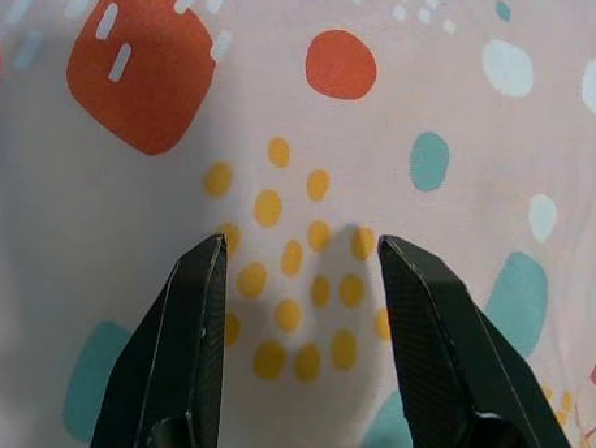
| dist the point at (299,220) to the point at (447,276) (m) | 0.044 |
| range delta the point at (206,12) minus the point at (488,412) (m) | 0.051 |
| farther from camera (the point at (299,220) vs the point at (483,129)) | point at (483,129) |
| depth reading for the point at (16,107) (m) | 0.113 |
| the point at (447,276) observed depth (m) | 0.092 |
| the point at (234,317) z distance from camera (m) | 0.121 |
